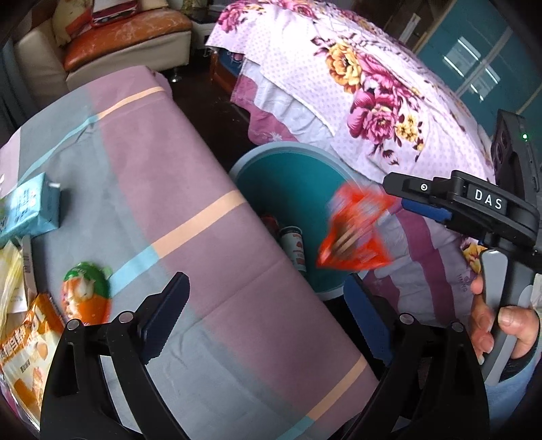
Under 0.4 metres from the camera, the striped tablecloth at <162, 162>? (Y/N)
Y

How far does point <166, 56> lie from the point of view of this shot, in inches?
27.8 inches or so.

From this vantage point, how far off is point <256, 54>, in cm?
Point <256, 54> sits about 42.1 centimetres away.

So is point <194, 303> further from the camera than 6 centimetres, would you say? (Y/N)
Y

